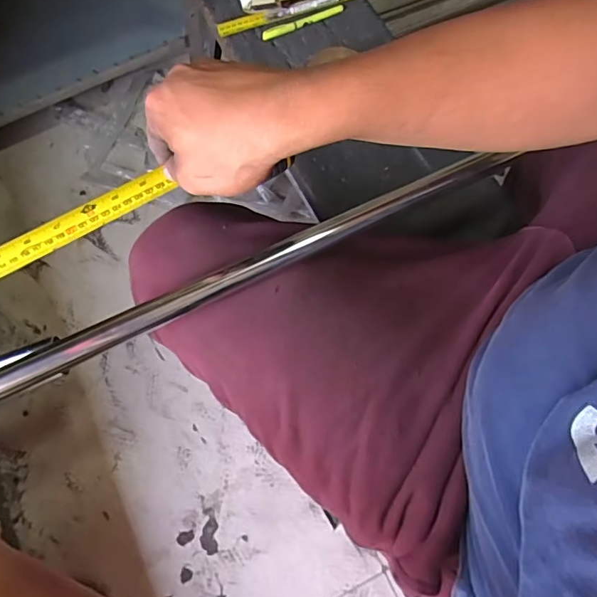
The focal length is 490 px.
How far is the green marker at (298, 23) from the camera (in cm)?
78.5
